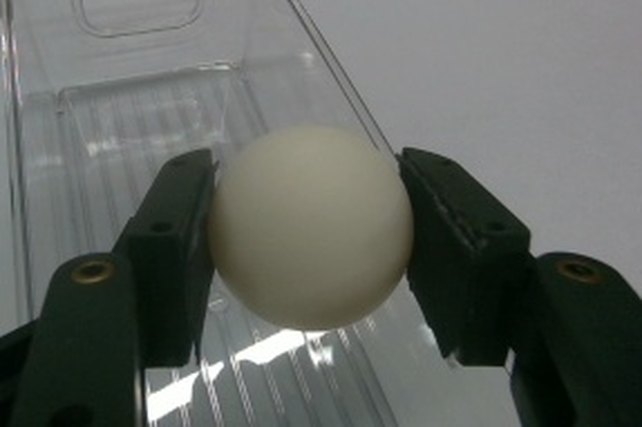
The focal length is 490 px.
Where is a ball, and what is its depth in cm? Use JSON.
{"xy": [312, 226], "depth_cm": 7.5}
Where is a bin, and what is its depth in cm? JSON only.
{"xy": [121, 101], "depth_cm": 23.7}
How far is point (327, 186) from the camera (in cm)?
7.4
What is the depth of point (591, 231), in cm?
21.8
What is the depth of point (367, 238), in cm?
7.5
